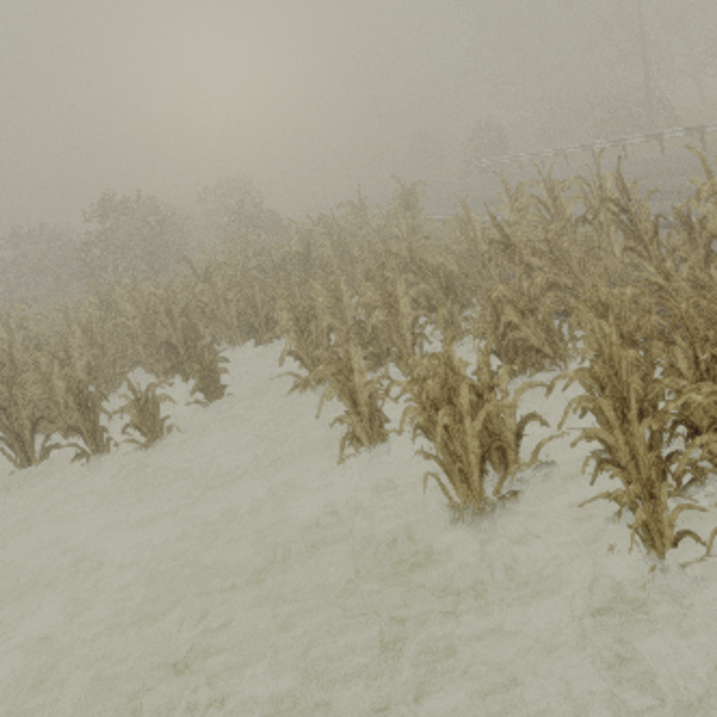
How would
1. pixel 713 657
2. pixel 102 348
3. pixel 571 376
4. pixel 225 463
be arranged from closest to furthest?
1. pixel 713 657
2. pixel 571 376
3. pixel 225 463
4. pixel 102 348

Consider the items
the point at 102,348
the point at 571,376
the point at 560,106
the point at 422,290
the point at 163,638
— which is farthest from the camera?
the point at 560,106

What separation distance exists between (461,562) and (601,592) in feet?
4.35

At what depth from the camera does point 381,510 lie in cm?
734

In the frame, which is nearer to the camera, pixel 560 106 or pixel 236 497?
pixel 236 497

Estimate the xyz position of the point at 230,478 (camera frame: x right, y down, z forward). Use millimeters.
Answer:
(-1515, 1459, 9530)

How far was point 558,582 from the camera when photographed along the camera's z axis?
210 inches

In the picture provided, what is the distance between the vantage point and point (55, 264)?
34018 mm

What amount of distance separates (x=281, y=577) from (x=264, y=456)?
10.2 ft

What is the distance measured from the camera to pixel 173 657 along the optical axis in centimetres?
633

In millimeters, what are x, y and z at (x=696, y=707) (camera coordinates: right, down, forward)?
(1942, 1977, 3909)

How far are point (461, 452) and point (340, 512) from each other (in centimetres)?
254

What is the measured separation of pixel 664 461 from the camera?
444 cm

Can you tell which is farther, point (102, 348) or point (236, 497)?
point (102, 348)

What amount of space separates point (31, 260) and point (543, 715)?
32823 mm

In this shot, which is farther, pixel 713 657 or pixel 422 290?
pixel 422 290

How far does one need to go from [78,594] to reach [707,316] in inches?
264

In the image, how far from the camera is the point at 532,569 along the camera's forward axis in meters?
5.58

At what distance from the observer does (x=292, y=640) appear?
5.93 meters

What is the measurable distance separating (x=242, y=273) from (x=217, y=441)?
5.29 m

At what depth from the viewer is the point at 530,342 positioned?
7.71m

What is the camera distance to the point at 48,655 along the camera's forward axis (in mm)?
7085

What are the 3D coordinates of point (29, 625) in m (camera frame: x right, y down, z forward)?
(-3.01, 2.47, 7.73)
